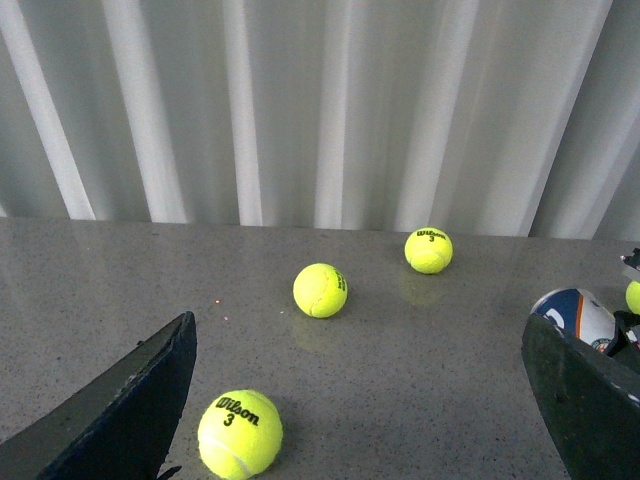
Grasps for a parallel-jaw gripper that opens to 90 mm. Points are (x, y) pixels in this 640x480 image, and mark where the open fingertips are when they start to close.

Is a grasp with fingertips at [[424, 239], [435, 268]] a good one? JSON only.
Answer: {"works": true}

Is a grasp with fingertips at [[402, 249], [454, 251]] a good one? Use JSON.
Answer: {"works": true}

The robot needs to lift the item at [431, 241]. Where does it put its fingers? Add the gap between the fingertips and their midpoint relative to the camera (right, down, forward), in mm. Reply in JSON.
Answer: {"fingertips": [[400, 247], [457, 257]], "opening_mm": 84, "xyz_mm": [164, 9, 599]}

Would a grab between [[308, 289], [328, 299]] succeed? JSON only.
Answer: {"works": false, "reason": "too_narrow"}

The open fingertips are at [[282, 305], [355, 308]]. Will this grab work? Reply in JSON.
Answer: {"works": false, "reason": "slips"}

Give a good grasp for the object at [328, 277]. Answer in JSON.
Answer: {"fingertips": [[285, 291], [354, 296]]}

